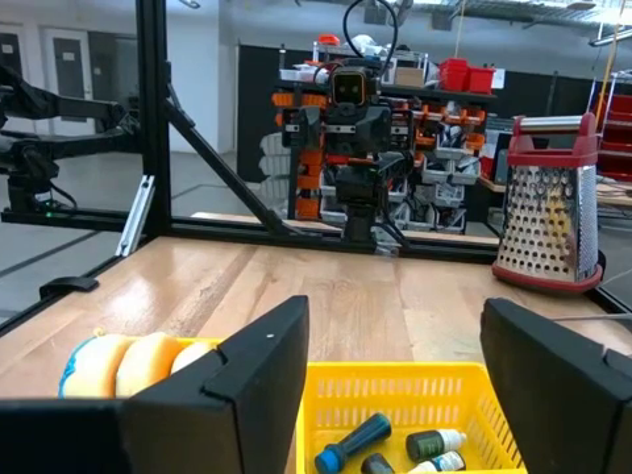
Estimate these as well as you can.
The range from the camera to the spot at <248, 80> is 13.7 feet.
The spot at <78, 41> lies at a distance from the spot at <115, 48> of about 1.2 feet.
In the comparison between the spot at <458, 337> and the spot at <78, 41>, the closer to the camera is the spot at <458, 337>.
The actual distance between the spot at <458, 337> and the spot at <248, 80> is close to 13.5 feet.
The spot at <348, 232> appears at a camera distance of 2.5 feet.
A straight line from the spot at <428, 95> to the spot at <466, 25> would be 8.6 feet long.
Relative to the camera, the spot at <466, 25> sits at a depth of 13.9 feet.
